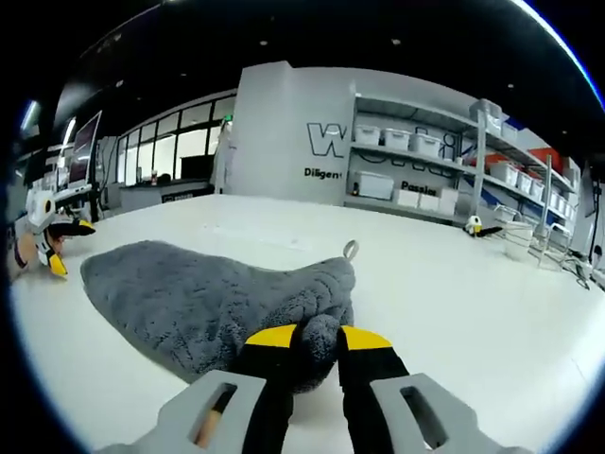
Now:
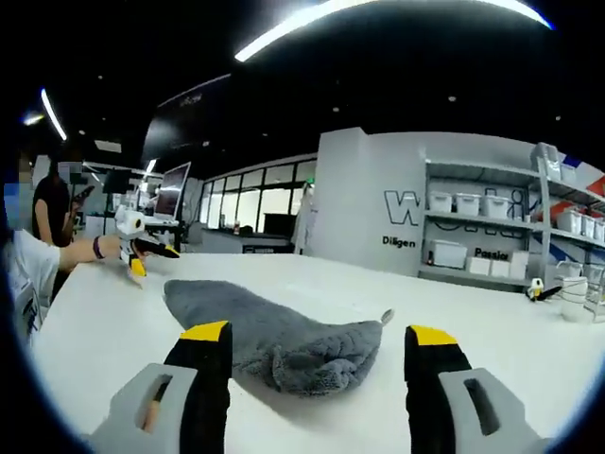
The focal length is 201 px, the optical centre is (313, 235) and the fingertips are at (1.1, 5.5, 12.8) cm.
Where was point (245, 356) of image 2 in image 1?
[196, 347]
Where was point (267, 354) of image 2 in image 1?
[223, 341]
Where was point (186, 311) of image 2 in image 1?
[108, 302]
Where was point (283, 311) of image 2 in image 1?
[224, 266]
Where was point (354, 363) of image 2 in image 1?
[335, 317]
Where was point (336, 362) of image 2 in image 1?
[315, 320]
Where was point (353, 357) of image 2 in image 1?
[331, 309]
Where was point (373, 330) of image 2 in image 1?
[347, 270]
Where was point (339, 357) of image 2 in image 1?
[317, 313]
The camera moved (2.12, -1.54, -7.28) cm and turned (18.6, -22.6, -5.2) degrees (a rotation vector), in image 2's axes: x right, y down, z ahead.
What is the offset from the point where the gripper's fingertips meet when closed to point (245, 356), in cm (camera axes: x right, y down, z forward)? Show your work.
Same point in image 1: (196, 347)
Lens distortion: too large to triangulate
Depth by eye ~ 17.7 cm
Right of the camera ~ -7.3 cm
Down from the camera ~ 12.8 cm
Offset = (right, down, depth) - fingertips = (-7.3, 12.8, 17.7) - (1.1, 5.5, 12.8) = (-8.4, 7.3, 4.9) cm
If I closed now, would that point be between the fingertips? no
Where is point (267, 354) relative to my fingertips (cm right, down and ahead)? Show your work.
Same point in image 1: (223, 341)
Lens distortion: too large to triangulate
Depth by eye ~ 17.2 cm
Right of the camera ~ -4.6 cm
Down from the camera ~ 11.8 cm
Offset = (right, down, depth) - fingertips = (-4.6, 11.8, 17.2) - (1.1, 5.5, 12.8) = (-5.7, 6.3, 4.4) cm
If I closed now, would that point be between the fingertips? no
